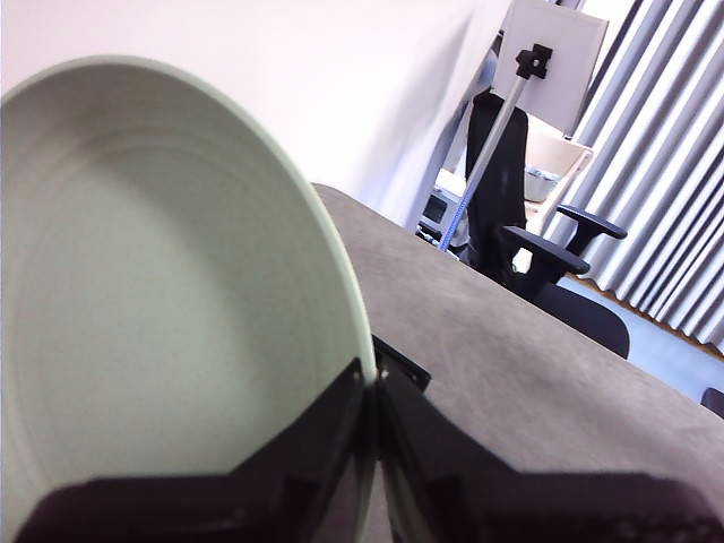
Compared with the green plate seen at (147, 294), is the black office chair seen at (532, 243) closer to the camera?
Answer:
No.
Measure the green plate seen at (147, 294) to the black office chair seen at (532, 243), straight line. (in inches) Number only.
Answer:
48.5
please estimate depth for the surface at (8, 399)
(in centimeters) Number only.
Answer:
17.3
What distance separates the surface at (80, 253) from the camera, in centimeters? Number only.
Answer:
16.6
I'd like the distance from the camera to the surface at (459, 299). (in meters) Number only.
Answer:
0.755
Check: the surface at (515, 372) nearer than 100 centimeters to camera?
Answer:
Yes.
